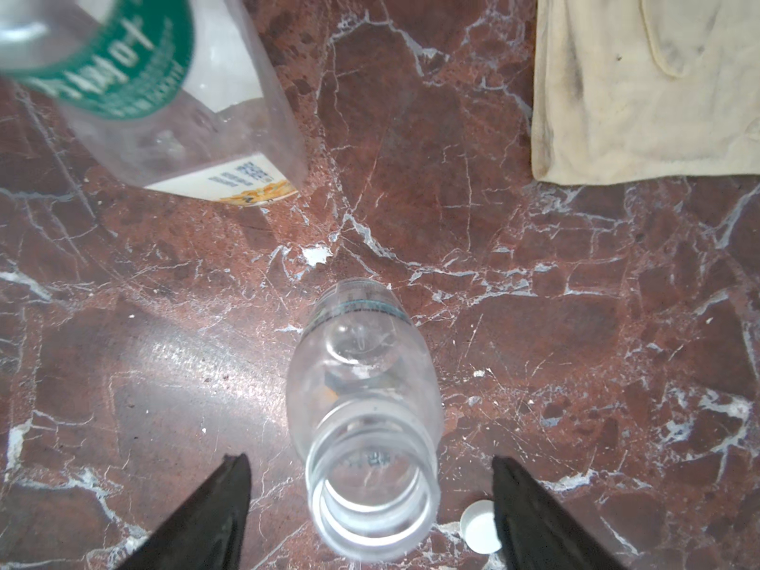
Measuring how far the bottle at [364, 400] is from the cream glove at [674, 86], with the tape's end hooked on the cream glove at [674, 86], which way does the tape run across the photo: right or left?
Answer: left
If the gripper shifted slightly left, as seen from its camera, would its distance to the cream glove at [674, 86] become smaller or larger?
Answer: larger
